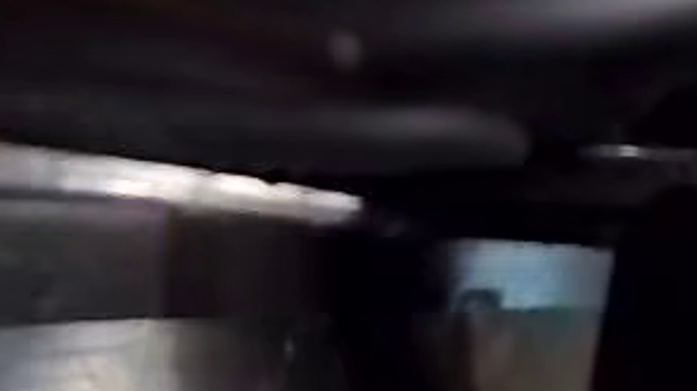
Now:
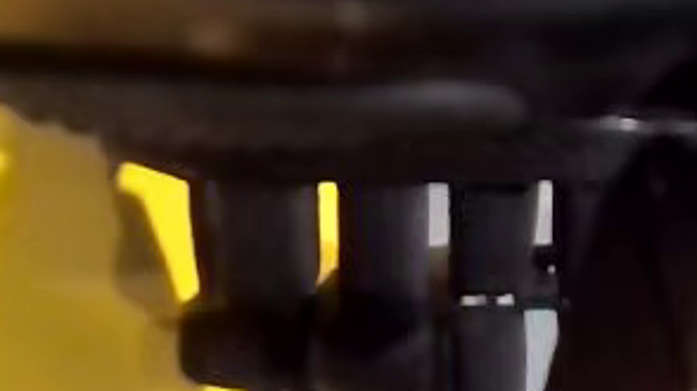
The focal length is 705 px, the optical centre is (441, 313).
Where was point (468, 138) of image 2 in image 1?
on the gripper
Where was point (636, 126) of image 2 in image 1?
on the gripper
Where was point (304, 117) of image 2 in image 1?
on the gripper
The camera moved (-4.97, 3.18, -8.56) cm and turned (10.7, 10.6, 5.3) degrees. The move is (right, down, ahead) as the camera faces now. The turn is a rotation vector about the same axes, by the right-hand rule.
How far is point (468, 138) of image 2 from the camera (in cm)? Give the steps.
In image 1: it moves with the camera, so can't triangulate
Depth ≈ 5.8 cm
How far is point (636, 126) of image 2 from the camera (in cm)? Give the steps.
In image 1: it moves with the camera, so can't triangulate
Depth ≈ 5.7 cm
